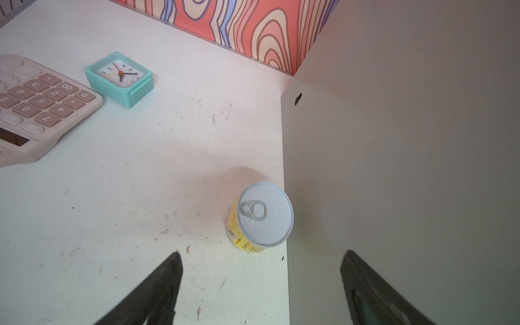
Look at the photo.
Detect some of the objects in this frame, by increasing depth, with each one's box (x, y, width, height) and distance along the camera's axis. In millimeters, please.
- yellow tin can: [226, 181, 68, 71]; 216 mm
- teal alarm clock: [85, 52, 69, 56]; 266 mm

